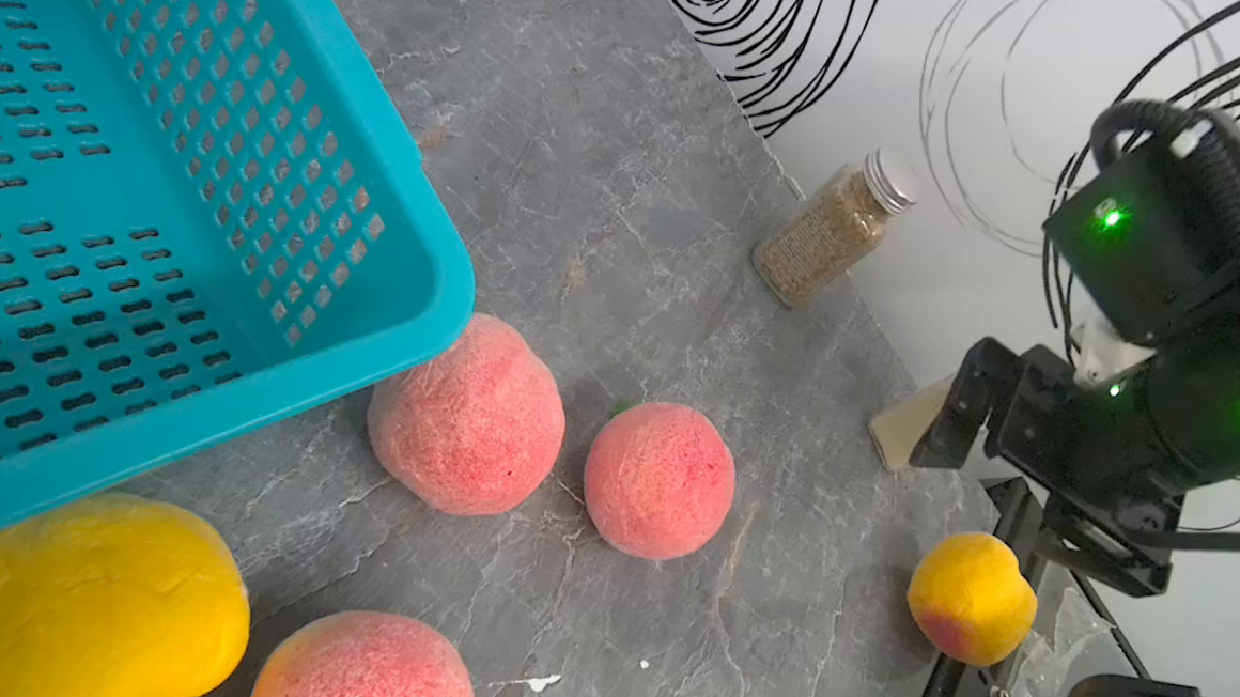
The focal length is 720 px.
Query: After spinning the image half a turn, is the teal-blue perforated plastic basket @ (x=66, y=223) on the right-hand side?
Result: yes
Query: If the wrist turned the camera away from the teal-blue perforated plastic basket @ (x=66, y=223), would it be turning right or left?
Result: right
